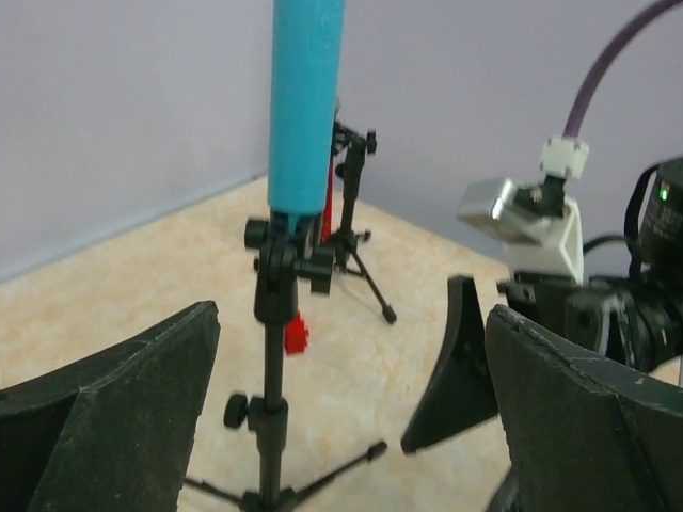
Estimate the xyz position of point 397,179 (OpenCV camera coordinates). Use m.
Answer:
(0.103, -0.140, 0.845)

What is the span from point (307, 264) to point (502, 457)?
1.101 ft

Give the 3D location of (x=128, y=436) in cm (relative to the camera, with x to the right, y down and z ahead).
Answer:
(-4.2, 3.6, 9.1)

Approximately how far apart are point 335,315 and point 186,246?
0.802 ft

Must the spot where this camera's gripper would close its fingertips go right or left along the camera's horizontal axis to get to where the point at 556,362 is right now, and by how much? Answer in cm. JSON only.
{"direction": "right", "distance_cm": 4.4}

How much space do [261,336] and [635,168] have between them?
54.0 centimetres

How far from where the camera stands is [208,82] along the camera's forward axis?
28.49 inches

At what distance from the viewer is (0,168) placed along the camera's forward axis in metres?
0.534

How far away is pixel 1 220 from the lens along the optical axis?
22.00 inches

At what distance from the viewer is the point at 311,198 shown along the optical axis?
245 millimetres

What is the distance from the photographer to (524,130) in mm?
681

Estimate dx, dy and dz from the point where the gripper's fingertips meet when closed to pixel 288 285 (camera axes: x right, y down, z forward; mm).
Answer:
(-26, -6, 67)

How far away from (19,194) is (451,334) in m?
0.548

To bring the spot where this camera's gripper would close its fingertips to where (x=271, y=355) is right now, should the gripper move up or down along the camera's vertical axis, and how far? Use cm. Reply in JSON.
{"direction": "down", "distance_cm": 3.3}

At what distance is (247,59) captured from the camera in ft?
2.513

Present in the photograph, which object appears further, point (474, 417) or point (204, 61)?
point (204, 61)

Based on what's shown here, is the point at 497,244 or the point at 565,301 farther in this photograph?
the point at 497,244

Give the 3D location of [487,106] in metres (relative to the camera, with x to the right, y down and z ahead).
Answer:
(0.222, -0.229, 0.699)

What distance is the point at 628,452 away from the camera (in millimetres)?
72

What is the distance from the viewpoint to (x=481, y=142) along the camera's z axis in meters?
0.726

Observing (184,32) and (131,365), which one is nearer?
(131,365)

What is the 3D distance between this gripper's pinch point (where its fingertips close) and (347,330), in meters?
0.411

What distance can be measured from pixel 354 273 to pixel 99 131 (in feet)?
1.280

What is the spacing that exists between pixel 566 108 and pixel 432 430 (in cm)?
52.8

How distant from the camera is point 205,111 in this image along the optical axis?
2.436ft

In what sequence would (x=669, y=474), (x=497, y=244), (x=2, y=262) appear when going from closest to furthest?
1. (x=669, y=474)
2. (x=2, y=262)
3. (x=497, y=244)

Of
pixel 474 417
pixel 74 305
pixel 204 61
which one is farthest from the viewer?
pixel 204 61
